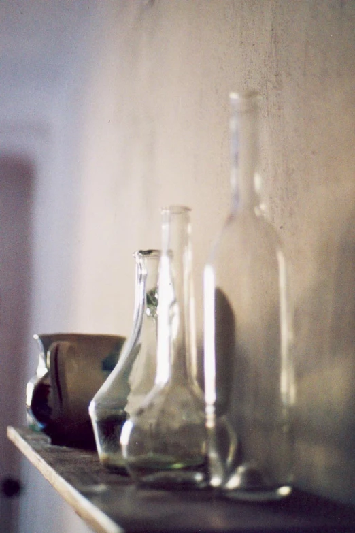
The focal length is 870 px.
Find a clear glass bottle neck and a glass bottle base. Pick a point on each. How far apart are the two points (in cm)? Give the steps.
Clear glass bottle neck: at (175, 299), depth ≈ 73.7 cm
Glass bottle base: at (168, 474), depth ≈ 67.3 cm
Offset in the image plane ≈ 13.2 cm
Depth offset = 73.7 - 67.3 = 6.4 cm
Total distance = √(offset in the image plane² + depth offset²) = √(13.2² + 6.4²) = 14.7 cm
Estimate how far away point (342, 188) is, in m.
0.697
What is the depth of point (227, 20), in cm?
95.2
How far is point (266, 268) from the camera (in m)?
0.644
